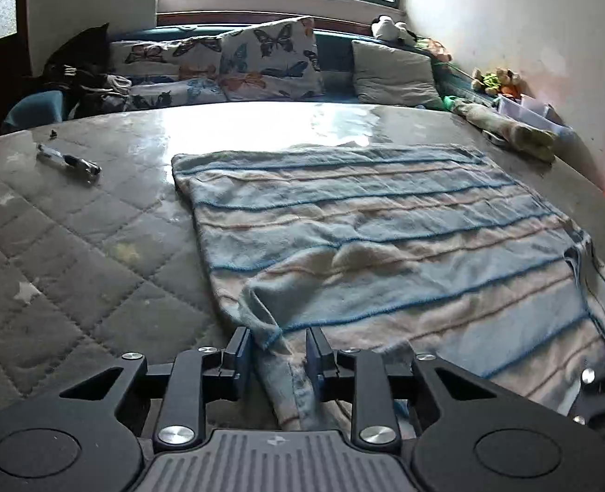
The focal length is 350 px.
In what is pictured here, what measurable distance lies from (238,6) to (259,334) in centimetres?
266.6

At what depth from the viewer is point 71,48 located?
1254mm

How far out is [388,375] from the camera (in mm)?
90

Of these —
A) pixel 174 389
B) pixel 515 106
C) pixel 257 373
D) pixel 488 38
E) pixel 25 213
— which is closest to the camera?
pixel 174 389

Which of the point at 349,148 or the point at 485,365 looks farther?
the point at 349,148

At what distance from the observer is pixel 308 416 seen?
0.134 metres

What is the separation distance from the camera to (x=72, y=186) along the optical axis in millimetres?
275

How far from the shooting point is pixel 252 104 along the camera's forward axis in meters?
0.508

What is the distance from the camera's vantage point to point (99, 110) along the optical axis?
1143 millimetres

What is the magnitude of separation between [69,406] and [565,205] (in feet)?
1.866

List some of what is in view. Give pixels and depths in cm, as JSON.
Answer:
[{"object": "blue-and-cream striped towel", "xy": [391, 242], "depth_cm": 26.6}, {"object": "quilted grey mattress", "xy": [43, 251], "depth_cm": 20.4}]

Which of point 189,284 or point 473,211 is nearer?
point 189,284

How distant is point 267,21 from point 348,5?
33.92 inches

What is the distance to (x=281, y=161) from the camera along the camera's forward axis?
35.1 centimetres

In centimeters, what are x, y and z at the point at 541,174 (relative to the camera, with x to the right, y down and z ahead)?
(41.2, -12.2, 47.9)

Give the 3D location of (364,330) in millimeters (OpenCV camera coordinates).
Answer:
(36, 48, 195)

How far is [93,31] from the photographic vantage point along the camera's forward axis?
1.274 meters

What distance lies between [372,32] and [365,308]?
2.579 meters
